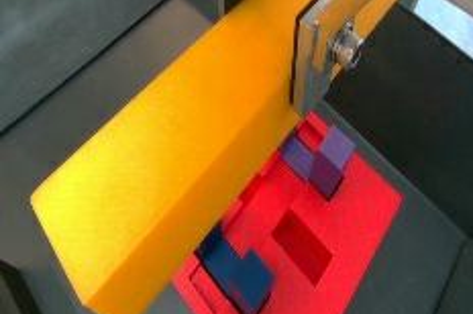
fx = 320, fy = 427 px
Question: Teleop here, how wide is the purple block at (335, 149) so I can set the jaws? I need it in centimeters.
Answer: Edge to edge, the purple block at (335, 149) spans 2.8 centimeters.

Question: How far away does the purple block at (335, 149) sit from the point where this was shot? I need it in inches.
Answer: Looking through the camera, the purple block at (335, 149) is about 13.2 inches away.

